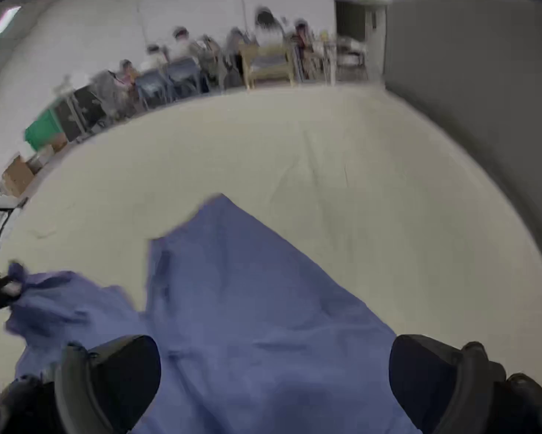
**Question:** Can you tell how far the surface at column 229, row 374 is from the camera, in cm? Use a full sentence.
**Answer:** The z-distance from the camera to the surface at column 229, row 374 is 15.6 cm.

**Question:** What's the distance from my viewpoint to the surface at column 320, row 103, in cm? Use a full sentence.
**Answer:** Looking through the camera, the surface at column 320, row 103 is about 55.3 cm away.

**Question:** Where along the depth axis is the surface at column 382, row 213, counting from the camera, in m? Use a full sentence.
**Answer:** The surface at column 382, row 213 sits 0.257 m from the camera.

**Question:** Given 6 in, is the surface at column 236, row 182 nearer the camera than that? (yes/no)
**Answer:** no

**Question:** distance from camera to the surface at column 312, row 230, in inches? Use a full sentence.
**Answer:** The z-distance from the camera to the surface at column 312, row 230 is 9.9 in.

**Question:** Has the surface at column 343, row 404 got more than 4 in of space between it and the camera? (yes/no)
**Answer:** yes

